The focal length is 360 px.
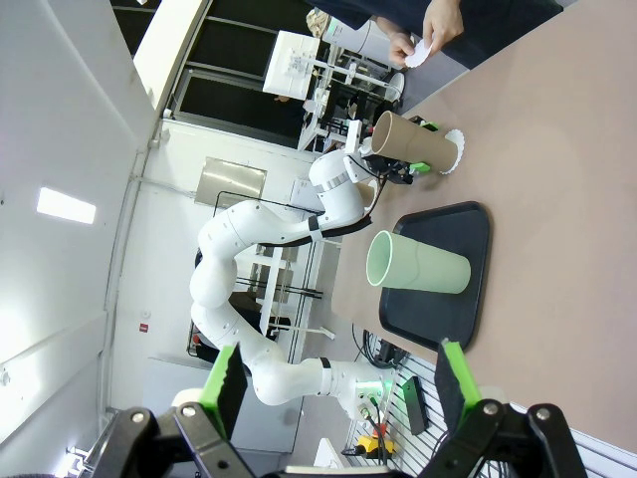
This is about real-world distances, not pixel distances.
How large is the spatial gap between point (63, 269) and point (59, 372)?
915 millimetres

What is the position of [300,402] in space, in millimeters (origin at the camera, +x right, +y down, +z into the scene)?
(-245, 1921, 4139)

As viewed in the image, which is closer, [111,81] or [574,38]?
[574,38]

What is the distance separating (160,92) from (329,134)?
2235 millimetres

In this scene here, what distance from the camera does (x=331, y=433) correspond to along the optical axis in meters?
3.094

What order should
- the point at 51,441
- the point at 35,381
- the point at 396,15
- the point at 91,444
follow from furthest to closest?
1. the point at 91,444
2. the point at 51,441
3. the point at 35,381
4. the point at 396,15

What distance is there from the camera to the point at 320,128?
3.243m

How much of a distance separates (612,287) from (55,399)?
3.699 m

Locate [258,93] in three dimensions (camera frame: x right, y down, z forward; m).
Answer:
(-0.858, -2.136, 4.635)

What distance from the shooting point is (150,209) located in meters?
4.086

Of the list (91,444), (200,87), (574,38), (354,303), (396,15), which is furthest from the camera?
(200,87)

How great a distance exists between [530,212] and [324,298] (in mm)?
3661

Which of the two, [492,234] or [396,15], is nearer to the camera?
[492,234]

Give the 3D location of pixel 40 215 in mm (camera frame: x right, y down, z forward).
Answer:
(-1960, -219, 1966)

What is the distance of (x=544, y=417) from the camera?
0.082 metres

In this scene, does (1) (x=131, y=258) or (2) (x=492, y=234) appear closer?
(2) (x=492, y=234)

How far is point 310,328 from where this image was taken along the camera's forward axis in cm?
409.4

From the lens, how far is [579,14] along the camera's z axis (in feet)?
1.164

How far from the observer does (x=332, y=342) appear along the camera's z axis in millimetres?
3539

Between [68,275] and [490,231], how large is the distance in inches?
126.57

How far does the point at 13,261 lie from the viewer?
1677 mm

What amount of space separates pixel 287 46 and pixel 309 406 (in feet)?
12.762

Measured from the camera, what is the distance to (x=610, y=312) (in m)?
0.299
